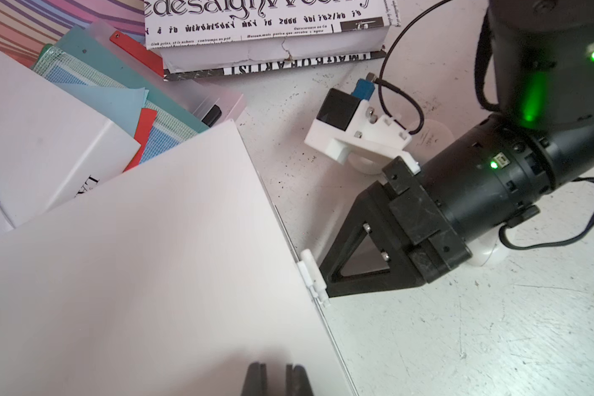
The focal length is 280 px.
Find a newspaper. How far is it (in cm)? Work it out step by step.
Location: (222, 8)
Endpoints: (144, 11), (395, 1)
Span in pixels = √((395 − 144)² + (11 − 1)²) = 251 px
Actual span ≈ 25.1 cm
Distance from the camera = focal length × actual span ÷ span in pixels = 280 × 25.1 ÷ 251 = 28.0 cm
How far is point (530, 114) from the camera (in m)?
0.14
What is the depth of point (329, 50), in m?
0.31
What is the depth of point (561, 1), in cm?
10.3
